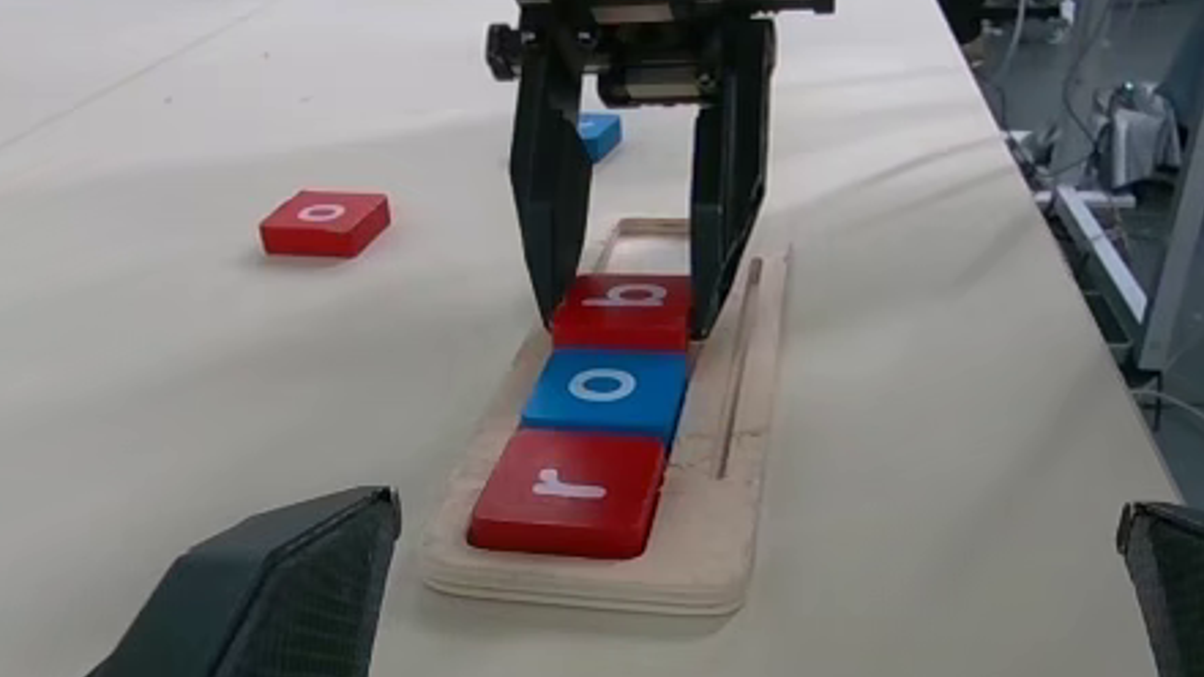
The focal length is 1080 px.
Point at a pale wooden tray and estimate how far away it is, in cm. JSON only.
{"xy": [694, 569], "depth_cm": 17.9}
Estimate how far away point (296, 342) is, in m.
0.266
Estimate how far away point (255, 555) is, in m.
0.076
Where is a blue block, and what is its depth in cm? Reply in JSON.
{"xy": [610, 391], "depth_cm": 22.1}
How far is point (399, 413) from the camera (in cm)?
23.5
